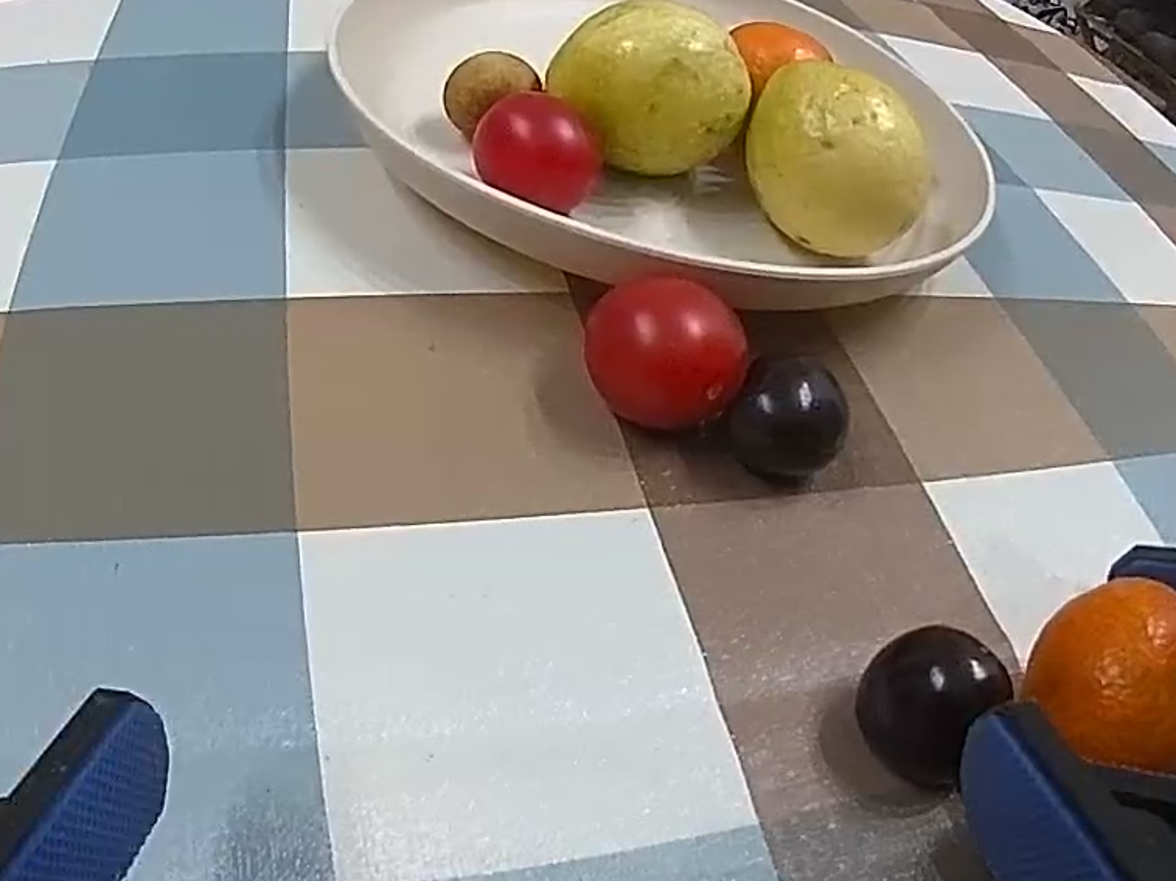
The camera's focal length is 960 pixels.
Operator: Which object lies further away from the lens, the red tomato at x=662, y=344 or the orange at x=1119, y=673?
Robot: the red tomato
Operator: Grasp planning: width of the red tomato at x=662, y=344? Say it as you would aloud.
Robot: three centimetres
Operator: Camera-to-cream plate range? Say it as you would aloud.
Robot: twenty-nine centimetres
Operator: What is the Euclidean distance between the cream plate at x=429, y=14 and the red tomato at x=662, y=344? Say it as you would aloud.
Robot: seventeen centimetres
